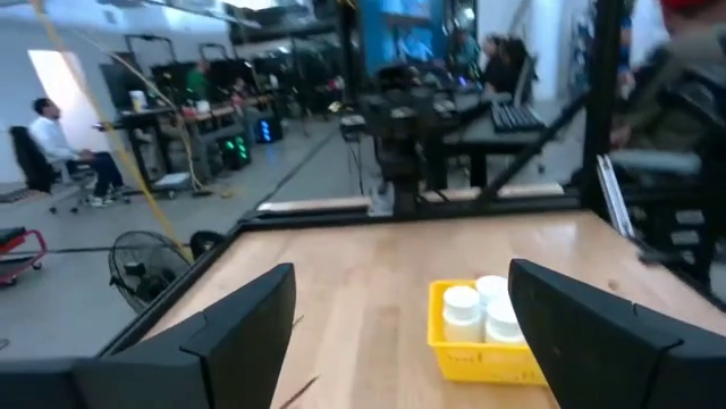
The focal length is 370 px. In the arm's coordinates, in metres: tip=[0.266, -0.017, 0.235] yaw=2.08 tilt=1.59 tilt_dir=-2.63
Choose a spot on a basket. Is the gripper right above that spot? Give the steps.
Basket: at (477, 355)
Going straight down, the gripper lands: below the image
Gap right in the image ~ 0.076 m
Gap up in the image ~ 0.187 m
Image right, in the arm's axes = (cos(yaw), sin(yaw)) = (cos(2.08), sin(2.08)) = (-0.487, 0.873)
Image up, in the arm's axes = (-sin(yaw), cos(yaw)) = (-0.873, -0.487)
Move = gap right * image right + gap up * image up = 0.076 * (-0.487, 0.873) + 0.187 * (-0.873, -0.487) = (-0.200, -0.025) m
Goal = tip + move = (0.266, -0.017) + (-0.200, -0.025) = (0.066, -0.042) m
Length of the move = sqrt((-0.200)**2 + (-0.025)**2) = 0.202 m
Lined up (within 0.02 m)? 0.202 >= 0.02, so no
